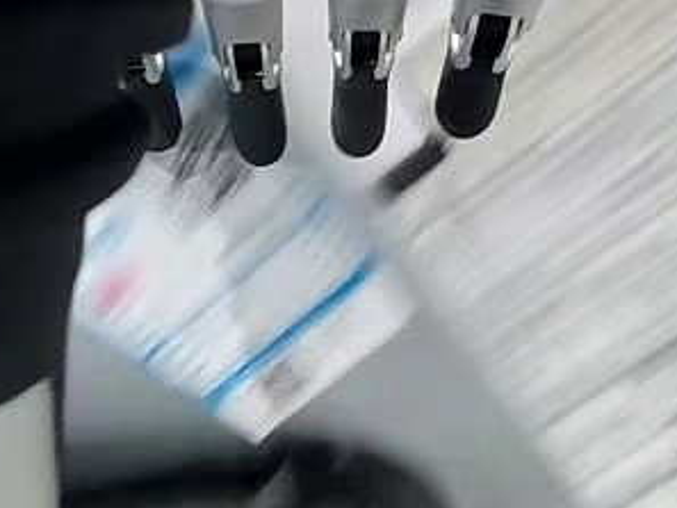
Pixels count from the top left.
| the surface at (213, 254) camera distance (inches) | 8.1 |
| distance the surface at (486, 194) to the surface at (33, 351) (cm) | 79.9 |
